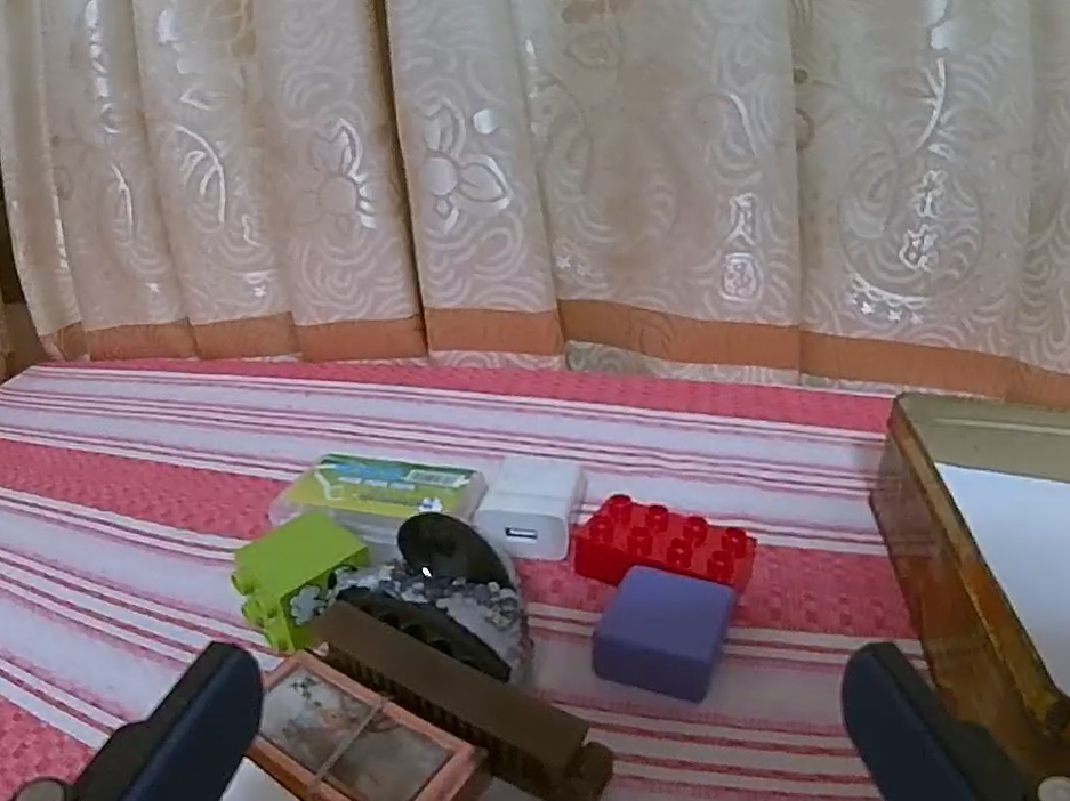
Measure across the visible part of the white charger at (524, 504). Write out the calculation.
Real span ~ 3.8 cm
Edge pixels: (485, 493), (572, 517)
Apparent span = sqrt((572 - 485)**2 + (517 - 493)**2) = 90 px
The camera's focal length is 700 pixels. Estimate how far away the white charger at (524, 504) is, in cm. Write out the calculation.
Distance from the camera = focal length * real span / apparent span = 700 * 3.8 / 90 = 29.6 cm
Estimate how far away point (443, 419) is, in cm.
39.1
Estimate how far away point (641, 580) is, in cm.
23.5
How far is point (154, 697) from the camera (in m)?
0.202
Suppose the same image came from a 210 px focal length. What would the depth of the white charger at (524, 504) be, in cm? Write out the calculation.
Distance from the camera = focal length * real span / apparent span = 210 * 3.8 / 90 = 8.9 cm
